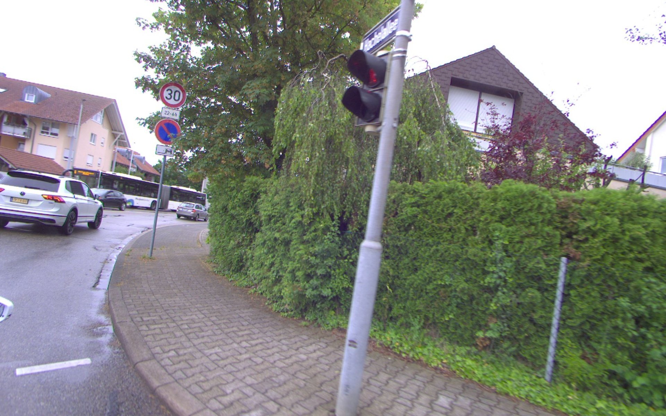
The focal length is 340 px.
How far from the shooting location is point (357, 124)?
2.78m

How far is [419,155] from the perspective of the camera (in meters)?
5.88

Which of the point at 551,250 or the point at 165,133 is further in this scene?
the point at 165,133

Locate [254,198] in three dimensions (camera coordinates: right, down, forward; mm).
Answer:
(-1490, -345, 6354)

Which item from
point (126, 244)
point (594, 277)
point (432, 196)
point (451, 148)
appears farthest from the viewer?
point (126, 244)

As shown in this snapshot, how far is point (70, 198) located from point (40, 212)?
1.15 metres

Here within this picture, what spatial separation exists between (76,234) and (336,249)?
10.3 m

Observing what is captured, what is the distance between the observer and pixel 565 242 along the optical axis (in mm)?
3536

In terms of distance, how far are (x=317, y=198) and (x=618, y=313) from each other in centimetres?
345

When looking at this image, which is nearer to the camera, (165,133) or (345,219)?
(345,219)

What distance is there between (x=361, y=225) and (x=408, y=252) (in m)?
0.79

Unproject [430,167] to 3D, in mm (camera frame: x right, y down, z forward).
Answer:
(1501, -747, 5346)

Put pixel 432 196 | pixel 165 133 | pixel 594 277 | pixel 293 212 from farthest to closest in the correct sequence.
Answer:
pixel 165 133
pixel 293 212
pixel 432 196
pixel 594 277

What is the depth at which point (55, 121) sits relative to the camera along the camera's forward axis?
130 feet

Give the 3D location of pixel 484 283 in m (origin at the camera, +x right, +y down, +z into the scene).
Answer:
(1.63, 0.70, 3.73)

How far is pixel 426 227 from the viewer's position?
433cm

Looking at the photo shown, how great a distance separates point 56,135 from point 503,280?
52.2 meters

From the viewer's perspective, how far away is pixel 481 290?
149 inches

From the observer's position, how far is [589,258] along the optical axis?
3.35 m

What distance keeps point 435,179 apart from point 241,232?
383cm

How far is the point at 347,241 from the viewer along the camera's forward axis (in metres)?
5.03

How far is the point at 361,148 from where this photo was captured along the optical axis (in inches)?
209

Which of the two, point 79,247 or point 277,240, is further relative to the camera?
point 79,247
